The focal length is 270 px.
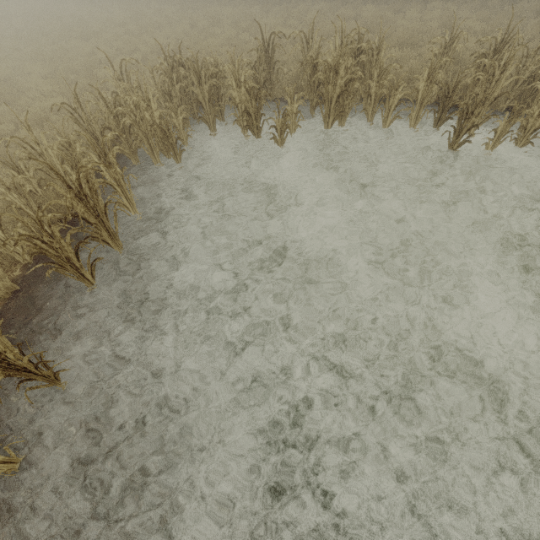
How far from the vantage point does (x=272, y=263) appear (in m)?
5.15

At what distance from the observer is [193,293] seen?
4797 millimetres

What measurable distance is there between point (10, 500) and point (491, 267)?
773 centimetres

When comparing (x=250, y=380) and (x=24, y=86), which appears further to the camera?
(x=24, y=86)

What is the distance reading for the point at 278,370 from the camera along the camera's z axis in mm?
3953

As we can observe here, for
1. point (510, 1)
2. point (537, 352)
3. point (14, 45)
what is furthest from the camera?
point (14, 45)

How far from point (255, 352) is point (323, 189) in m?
4.13

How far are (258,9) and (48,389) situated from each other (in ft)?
71.2

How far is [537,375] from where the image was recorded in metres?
3.78

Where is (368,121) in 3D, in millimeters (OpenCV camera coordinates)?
(2786, -4221, 7652)

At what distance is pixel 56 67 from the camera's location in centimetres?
1183

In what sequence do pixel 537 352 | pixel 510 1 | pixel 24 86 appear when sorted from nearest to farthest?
pixel 537 352, pixel 24 86, pixel 510 1

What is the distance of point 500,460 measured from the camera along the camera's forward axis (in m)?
3.23

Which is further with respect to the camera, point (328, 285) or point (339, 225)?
point (339, 225)

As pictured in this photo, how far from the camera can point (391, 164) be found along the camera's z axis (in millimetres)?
6691

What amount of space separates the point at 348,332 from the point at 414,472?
1.83 meters

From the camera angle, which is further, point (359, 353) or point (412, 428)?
point (359, 353)

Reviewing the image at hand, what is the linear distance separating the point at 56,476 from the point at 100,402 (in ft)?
2.82

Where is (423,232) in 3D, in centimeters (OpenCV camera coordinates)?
(309, -75, 542)

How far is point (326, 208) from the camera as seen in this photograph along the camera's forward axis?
596 cm

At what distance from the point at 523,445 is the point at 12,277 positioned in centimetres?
848

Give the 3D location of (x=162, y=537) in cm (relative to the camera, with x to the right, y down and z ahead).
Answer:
(-117, 290, 293)

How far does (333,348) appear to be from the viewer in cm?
413
